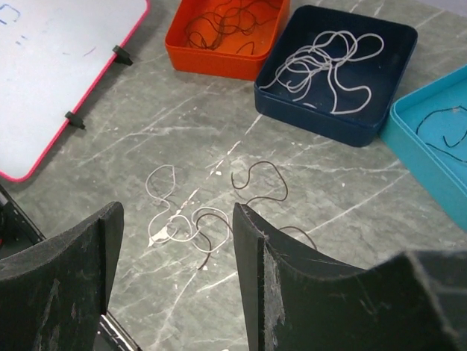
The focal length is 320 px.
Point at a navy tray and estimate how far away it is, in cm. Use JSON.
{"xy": [352, 128], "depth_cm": 43.5}
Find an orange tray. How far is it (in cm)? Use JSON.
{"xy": [229, 24], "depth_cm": 60.9}
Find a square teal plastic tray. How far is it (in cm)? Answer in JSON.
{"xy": [440, 132], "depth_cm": 44.8}
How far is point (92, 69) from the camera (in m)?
0.584
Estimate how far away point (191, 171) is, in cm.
50.9
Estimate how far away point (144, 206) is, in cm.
50.3
